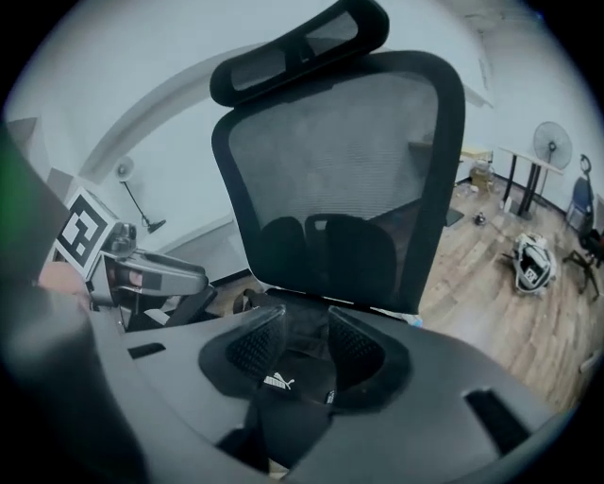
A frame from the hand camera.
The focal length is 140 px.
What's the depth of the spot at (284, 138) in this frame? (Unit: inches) 9.7 in
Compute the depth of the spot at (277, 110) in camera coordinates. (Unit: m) 0.227 m
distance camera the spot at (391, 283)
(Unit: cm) 24.4 cm
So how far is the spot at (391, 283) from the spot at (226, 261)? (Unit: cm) 113.4 cm
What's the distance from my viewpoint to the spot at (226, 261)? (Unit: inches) 41.4 in
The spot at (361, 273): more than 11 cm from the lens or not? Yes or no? yes
